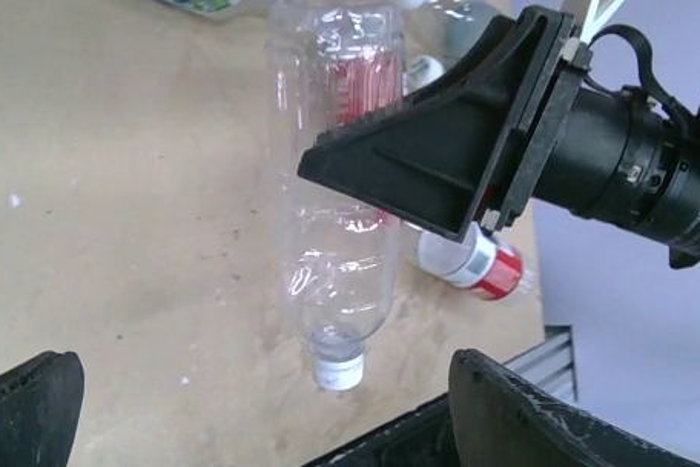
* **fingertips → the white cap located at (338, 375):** 23.0 cm
